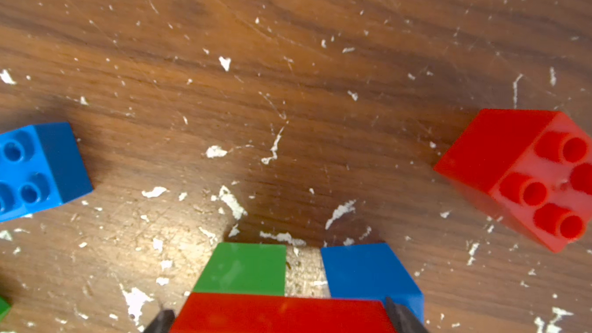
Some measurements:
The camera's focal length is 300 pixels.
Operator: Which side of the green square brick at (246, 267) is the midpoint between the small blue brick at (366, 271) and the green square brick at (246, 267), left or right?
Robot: Right.
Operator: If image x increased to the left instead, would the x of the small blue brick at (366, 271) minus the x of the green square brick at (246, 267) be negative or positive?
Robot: Negative.
